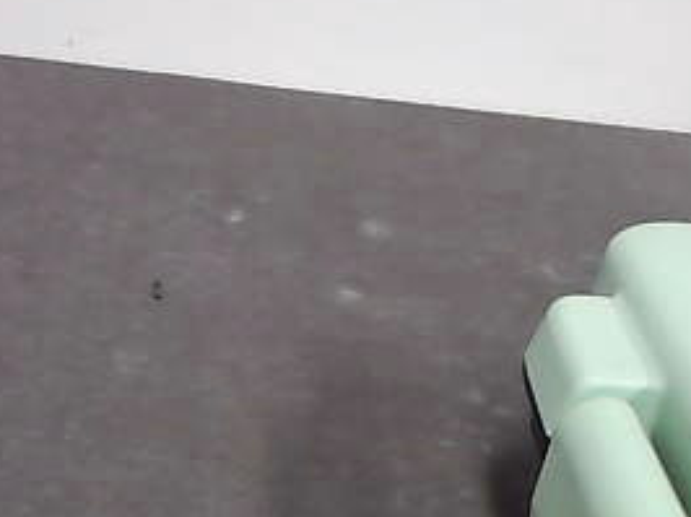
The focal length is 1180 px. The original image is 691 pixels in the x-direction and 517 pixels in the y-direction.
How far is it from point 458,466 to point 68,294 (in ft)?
0.540

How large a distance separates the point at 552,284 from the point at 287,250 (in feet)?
0.377

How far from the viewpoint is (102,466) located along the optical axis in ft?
1.153

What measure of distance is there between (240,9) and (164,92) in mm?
67

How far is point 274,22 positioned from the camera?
69.9 centimetres

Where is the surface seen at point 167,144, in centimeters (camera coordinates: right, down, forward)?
(-8.7, -5.6, 60.2)

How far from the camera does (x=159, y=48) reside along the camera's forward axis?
701 millimetres

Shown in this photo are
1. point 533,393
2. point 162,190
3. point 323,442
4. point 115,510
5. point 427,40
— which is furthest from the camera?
point 427,40

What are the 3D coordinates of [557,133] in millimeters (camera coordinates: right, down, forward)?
(124, -73, 700)

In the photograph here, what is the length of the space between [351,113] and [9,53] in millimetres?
195

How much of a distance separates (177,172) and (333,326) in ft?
0.501

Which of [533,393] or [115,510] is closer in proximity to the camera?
[533,393]

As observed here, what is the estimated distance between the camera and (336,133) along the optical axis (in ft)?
2.126

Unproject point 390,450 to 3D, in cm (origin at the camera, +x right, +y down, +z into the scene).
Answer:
(1.5, 6.2, 37.7)

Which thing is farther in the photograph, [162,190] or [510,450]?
[162,190]

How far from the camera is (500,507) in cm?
35.6

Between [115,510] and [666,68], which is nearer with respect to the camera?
[115,510]

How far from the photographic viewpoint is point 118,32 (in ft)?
2.283

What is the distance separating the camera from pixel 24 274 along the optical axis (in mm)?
456

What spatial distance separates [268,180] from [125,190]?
7.1cm

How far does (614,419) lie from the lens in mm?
271

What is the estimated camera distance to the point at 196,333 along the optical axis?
43.1 centimetres

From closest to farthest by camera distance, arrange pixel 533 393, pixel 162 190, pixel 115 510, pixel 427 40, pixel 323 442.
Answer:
pixel 533 393 → pixel 115 510 → pixel 323 442 → pixel 162 190 → pixel 427 40
